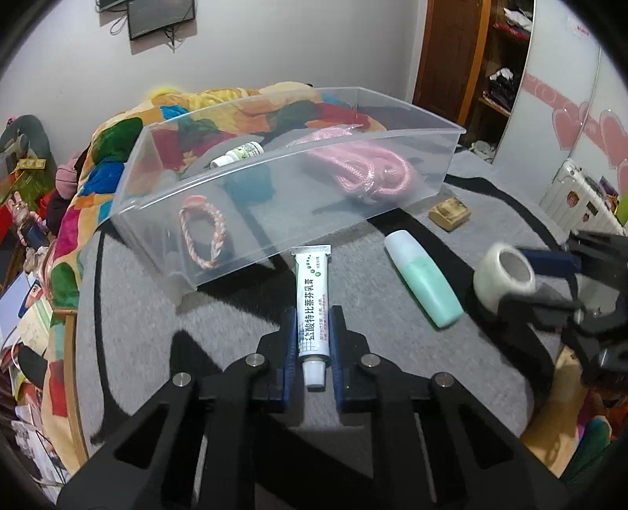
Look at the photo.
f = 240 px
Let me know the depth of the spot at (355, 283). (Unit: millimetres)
~147 millimetres
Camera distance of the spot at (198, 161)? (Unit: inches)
~8.7 inches
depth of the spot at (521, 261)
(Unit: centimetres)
~10.8 centimetres
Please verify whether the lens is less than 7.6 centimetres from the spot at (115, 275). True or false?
False
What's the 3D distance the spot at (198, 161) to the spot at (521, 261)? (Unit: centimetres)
~29.3 centimetres
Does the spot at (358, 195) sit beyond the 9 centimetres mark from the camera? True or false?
True
